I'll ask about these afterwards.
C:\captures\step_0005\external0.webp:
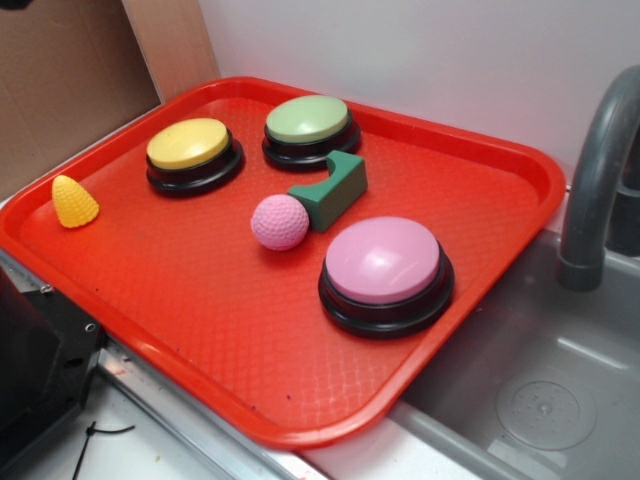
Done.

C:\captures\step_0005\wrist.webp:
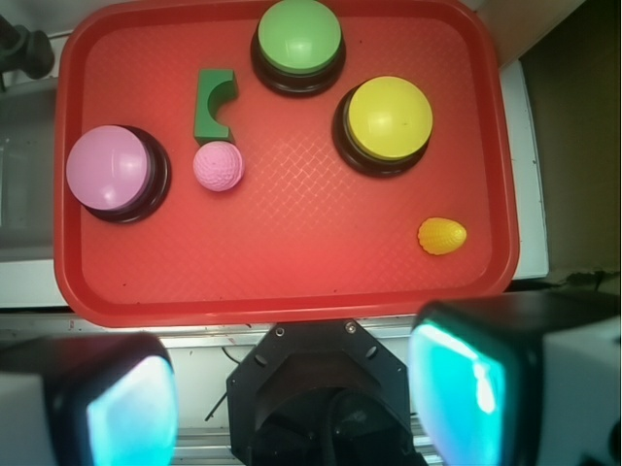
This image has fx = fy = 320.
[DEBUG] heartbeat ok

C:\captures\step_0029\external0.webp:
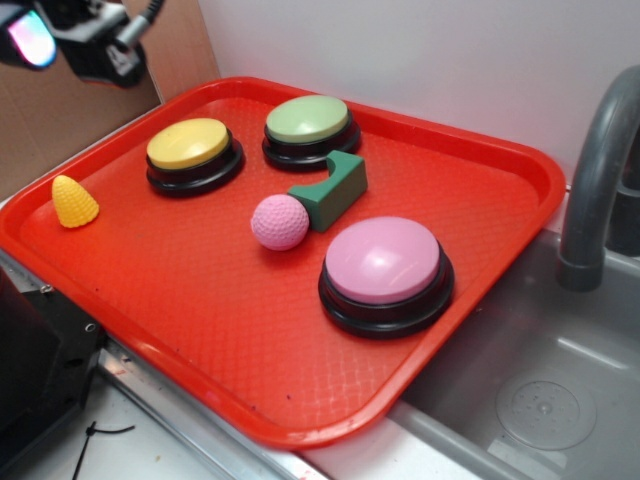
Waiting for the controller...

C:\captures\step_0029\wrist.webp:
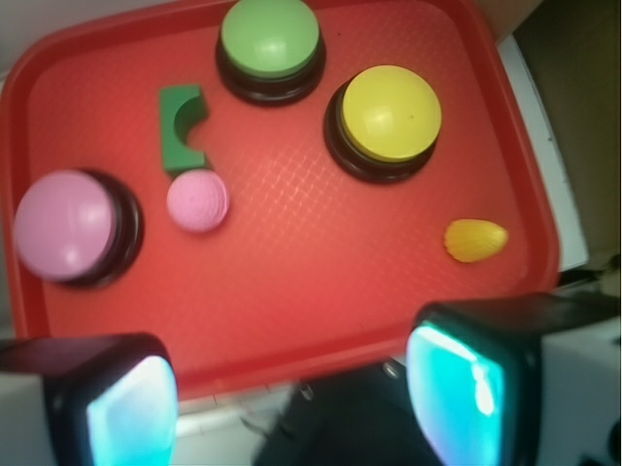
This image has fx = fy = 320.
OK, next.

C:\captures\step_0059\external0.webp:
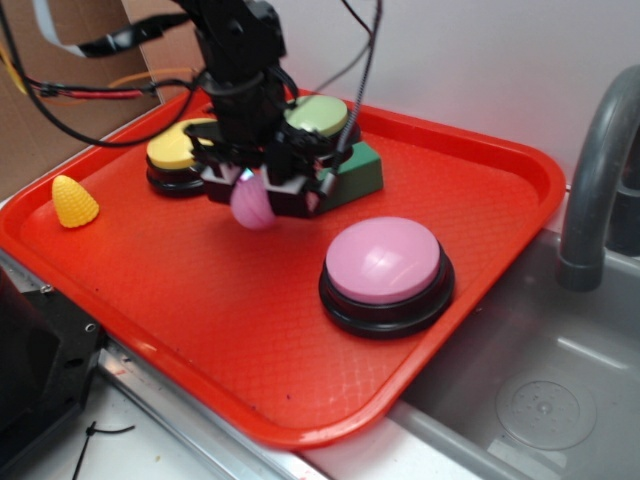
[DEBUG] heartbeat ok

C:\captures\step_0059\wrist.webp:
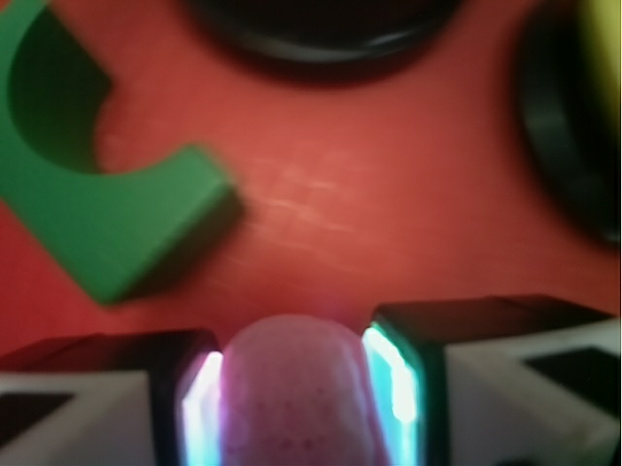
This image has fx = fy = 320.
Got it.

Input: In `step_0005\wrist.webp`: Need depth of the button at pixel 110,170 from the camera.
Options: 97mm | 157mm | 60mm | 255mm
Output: 255mm
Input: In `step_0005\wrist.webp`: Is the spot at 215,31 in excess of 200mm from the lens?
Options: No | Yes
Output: Yes
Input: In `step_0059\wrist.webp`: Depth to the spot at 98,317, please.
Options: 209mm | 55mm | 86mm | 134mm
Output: 86mm
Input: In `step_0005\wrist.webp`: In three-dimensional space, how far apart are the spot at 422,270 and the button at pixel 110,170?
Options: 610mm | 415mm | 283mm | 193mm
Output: 283mm
